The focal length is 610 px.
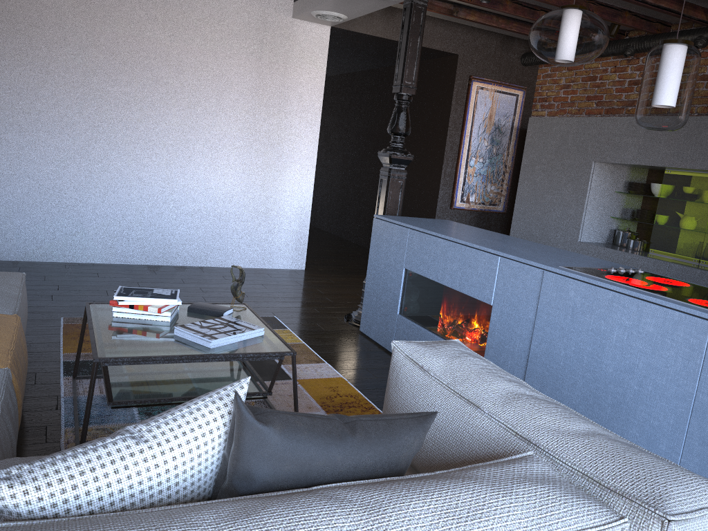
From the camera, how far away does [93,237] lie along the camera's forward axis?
544 centimetres

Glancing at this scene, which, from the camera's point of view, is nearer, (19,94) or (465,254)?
(465,254)

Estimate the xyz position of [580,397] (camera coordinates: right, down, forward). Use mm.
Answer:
(926, 525, 2506)

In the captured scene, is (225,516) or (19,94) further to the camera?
(19,94)

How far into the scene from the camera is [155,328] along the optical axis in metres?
2.58

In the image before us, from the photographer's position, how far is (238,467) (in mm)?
1070

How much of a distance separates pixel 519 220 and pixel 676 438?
4.32 meters

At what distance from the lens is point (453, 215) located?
7021mm

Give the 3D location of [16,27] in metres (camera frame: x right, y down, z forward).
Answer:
(-2.68, -1.92, 4.87)

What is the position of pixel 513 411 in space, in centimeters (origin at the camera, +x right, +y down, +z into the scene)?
(39, 35, 151)

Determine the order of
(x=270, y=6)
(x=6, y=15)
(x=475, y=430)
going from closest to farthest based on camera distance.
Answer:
(x=475, y=430) < (x=6, y=15) < (x=270, y=6)

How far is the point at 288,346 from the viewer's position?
8.35ft

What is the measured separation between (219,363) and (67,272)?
2.81m

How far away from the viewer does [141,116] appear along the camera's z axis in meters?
5.40

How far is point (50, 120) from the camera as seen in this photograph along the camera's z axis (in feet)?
16.8

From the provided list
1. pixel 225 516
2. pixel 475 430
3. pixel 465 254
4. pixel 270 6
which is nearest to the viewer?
pixel 225 516

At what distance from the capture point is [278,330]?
4109mm

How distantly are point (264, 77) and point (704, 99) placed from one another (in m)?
3.90

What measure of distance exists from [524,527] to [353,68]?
823cm

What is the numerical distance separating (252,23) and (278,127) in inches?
37.7

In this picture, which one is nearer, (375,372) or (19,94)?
(375,372)

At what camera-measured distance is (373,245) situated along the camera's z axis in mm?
4175

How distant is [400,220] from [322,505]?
3065 millimetres
